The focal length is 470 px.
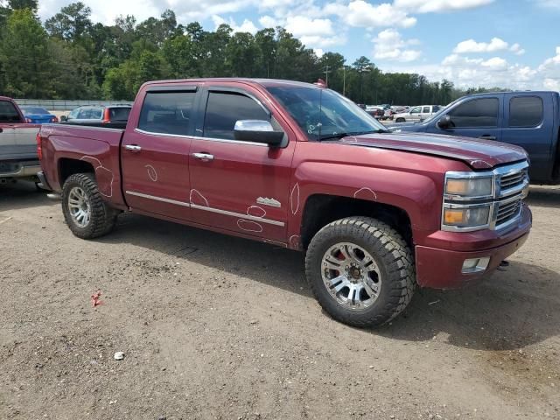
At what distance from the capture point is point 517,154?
3.78 meters

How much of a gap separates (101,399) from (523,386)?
104 inches

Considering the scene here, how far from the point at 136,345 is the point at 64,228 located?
3692 mm

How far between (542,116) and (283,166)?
6153mm

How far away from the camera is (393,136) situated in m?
4.21

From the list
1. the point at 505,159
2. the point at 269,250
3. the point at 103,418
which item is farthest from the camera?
the point at 269,250

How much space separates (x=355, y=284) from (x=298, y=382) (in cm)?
100

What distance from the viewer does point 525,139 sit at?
808 cm

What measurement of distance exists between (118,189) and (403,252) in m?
3.42

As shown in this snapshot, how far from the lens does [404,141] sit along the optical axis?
12.5ft

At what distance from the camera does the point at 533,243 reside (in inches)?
228

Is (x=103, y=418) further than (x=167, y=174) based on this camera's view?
No

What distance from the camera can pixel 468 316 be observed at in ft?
12.8

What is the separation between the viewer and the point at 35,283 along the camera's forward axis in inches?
178

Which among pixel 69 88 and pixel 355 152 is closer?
pixel 355 152

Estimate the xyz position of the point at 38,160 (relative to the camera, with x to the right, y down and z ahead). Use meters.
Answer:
(-4.21, -0.86, 8.10)

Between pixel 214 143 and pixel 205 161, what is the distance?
191 mm

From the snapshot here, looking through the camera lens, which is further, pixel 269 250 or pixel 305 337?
pixel 269 250

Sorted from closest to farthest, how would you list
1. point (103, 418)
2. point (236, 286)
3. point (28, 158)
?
point (103, 418) < point (236, 286) < point (28, 158)

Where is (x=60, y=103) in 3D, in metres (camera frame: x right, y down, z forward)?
(-31.39, -15.23, 66.75)

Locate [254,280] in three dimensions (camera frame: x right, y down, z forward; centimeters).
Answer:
(-26, 71, 467)

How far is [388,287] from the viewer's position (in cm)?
344

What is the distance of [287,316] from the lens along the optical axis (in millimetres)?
3910
